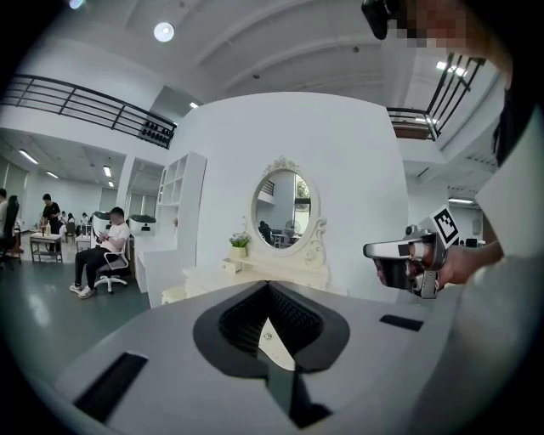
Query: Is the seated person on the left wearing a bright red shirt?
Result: No, the shirt is white.
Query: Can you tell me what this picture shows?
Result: A fisheye view from a gripper shows a bright, white indoor space with an ornate vanity and oval mirror against a wall, people working at the left, and a hand holding a device with a square black-and-white marker at the right.
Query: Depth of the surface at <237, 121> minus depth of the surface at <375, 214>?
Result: about 0.677 m
